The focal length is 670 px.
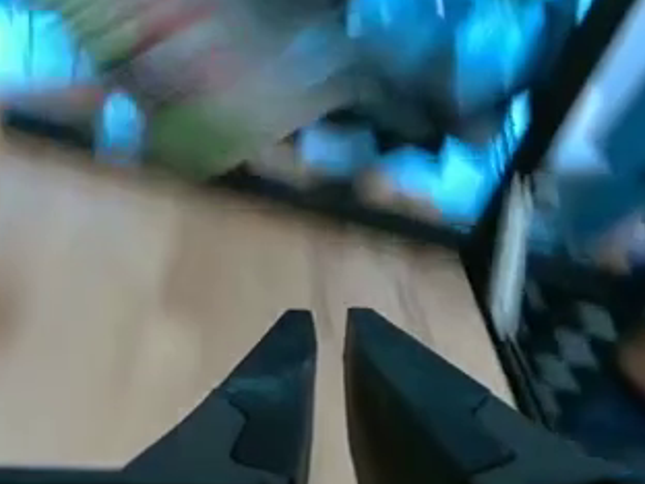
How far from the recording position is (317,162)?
2.777ft

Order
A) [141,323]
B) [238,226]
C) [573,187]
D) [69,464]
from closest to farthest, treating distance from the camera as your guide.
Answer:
[69,464], [141,323], [238,226], [573,187]

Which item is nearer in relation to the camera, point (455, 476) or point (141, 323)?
point (455, 476)

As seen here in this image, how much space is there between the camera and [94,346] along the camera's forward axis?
1.556 feet

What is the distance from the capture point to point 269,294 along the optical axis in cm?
60.1

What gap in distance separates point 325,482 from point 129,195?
347 millimetres

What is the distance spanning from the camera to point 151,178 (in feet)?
2.27

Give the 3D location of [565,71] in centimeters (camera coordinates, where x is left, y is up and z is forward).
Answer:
(-23.7, 16.8, 67.3)

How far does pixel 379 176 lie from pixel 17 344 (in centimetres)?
54.2

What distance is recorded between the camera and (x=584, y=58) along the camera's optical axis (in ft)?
2.17

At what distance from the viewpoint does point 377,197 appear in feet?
2.67

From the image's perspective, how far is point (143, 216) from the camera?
0.63m

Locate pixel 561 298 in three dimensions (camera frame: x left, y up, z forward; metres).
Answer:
(-0.282, -0.067, 0.824)

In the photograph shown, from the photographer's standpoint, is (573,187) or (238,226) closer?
(238,226)

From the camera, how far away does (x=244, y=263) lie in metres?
0.63

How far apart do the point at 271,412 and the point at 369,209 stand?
714 millimetres

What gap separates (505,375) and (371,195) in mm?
276

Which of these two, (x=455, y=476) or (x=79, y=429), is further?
(x=79, y=429)

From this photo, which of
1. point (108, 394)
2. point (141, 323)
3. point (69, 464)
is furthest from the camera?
point (141, 323)

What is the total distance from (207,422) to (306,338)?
1.07 inches

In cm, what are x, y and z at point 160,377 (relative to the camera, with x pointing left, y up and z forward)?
(11.7, -9.7, 47.5)

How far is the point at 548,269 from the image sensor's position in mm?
812

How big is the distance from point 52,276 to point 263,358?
1.581ft
